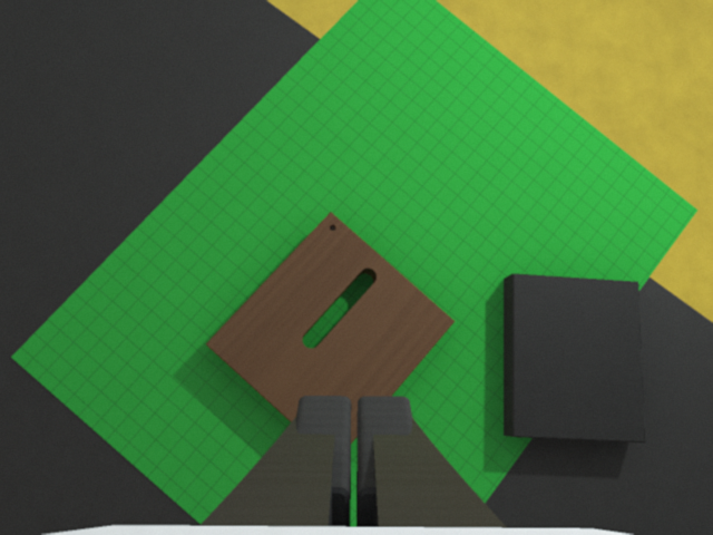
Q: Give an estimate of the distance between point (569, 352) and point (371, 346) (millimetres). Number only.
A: 130
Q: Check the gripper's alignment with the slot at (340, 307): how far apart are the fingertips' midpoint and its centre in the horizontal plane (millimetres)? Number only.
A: 71
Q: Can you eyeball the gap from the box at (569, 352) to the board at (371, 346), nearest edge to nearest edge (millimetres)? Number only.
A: 38
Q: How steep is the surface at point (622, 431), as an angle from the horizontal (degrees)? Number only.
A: 0
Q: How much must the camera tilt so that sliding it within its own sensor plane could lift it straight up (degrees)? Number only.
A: 77
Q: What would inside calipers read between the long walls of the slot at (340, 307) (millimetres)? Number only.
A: 11
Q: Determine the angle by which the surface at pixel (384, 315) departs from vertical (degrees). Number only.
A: 90
